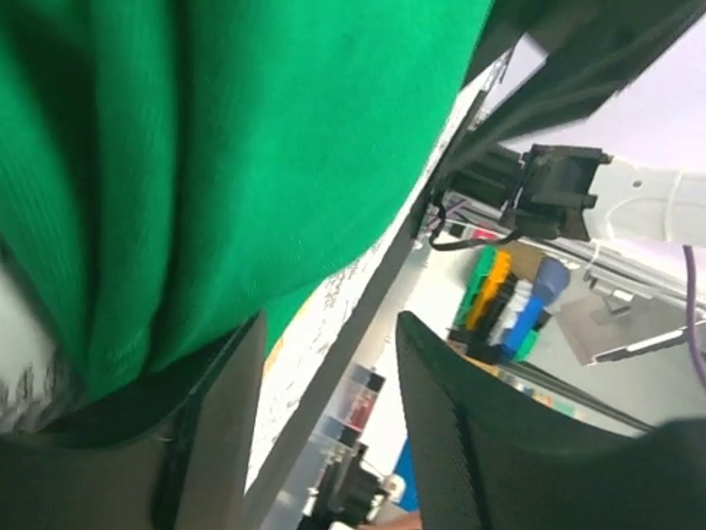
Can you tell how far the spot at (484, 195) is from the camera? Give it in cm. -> Estimated at 56.8 centimeters.
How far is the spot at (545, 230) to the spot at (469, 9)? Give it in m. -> Estimated: 0.456 meters.
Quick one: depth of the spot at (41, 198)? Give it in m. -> It's 0.064 meters away.
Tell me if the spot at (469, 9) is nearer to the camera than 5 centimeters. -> No.
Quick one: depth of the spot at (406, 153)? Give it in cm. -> The spot at (406, 153) sits about 13.0 centimeters away.
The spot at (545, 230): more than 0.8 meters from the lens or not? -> No.
